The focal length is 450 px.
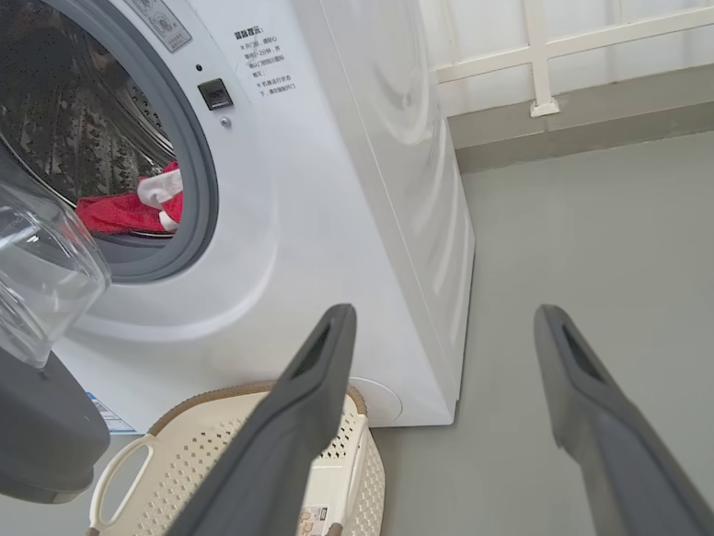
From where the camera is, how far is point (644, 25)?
1055mm

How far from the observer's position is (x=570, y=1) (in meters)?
1.13

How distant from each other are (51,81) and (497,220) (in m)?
0.85

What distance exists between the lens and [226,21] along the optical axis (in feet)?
1.13

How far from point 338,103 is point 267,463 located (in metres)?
0.35

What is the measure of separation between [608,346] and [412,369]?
322 millimetres

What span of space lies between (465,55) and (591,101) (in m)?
0.39

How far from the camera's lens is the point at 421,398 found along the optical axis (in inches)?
22.42

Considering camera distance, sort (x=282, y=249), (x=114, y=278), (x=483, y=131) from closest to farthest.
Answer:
1. (x=282, y=249)
2. (x=114, y=278)
3. (x=483, y=131)

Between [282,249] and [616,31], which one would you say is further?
[616,31]

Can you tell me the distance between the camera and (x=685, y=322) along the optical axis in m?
0.60

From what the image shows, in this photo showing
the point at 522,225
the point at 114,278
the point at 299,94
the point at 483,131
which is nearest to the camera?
the point at 299,94

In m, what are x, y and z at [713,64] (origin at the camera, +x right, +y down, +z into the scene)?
(1.004, -0.585, 1.139)

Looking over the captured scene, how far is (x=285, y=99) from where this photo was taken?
36.8cm

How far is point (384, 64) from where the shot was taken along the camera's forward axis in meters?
0.50

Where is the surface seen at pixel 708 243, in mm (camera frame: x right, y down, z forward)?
(620, -45, 714)

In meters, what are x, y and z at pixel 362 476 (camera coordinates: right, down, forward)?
(0.006, 0.218, 0.468)

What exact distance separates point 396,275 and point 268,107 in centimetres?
18.9

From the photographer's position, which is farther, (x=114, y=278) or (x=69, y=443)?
(x=114, y=278)

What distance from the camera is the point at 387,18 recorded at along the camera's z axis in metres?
0.54

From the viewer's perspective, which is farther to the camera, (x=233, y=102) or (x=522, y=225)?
(x=522, y=225)

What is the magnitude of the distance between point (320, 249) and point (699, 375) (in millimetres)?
523

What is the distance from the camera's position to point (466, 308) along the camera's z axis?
0.77 m
